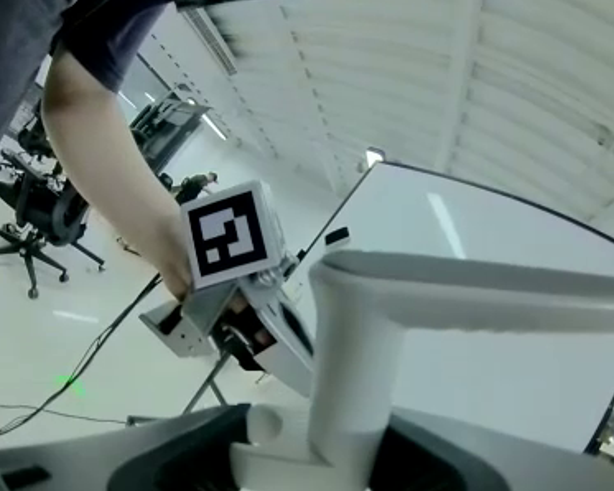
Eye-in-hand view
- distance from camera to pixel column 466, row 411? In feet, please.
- 1.7 ft
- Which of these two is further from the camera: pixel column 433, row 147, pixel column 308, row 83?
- pixel column 308, row 83
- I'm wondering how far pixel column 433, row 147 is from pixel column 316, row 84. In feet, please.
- 4.9 ft
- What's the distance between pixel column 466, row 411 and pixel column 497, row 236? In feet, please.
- 1.8 ft
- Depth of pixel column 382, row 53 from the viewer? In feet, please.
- 6.0 ft
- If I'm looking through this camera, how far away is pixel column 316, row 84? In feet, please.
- 8.9 ft
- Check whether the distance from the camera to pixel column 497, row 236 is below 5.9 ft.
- yes
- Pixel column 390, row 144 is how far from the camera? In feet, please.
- 9.2 ft
